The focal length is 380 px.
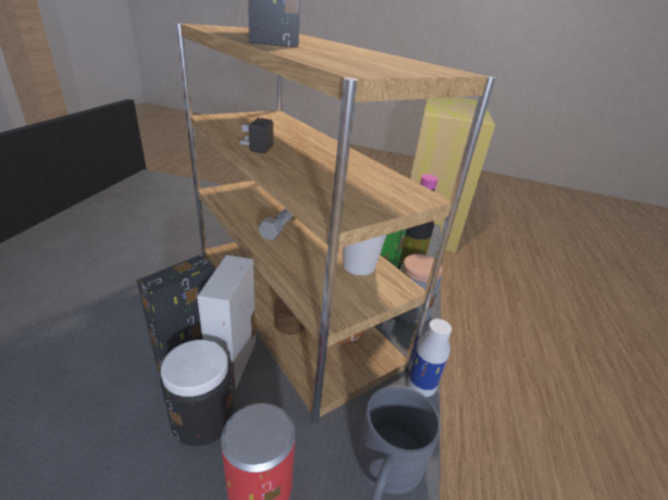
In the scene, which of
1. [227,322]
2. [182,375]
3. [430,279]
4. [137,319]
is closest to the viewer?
[182,375]

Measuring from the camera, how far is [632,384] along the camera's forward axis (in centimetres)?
154.4

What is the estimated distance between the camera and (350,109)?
302 millimetres

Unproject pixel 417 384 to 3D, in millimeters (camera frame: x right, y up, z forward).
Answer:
(124, -199, 568)

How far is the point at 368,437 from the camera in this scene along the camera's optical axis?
0.440 metres

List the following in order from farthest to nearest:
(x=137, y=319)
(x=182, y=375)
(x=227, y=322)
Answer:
(x=137, y=319)
(x=227, y=322)
(x=182, y=375)

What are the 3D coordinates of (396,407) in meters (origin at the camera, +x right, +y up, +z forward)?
(0.082, -0.205, 0.499)

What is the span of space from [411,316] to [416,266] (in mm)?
96

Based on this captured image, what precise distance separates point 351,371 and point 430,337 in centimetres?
13.3

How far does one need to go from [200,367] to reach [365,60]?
1.280 feet

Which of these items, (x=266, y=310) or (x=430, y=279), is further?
(x=266, y=310)

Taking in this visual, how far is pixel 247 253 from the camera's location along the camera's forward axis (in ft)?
1.950

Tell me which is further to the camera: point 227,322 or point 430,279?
point 430,279

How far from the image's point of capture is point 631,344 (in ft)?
5.728

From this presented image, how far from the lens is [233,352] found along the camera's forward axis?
51.7 cm

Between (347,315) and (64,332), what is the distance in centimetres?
47.4

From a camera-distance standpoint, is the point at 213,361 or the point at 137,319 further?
the point at 137,319

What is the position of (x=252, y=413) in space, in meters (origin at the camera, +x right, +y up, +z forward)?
(-0.086, -0.174, 0.408)

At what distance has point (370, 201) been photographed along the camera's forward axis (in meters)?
0.440

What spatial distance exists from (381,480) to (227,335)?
0.815 feet

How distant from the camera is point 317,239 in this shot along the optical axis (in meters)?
0.628

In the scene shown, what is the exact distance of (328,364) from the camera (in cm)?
58.9

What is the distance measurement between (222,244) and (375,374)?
0.479m
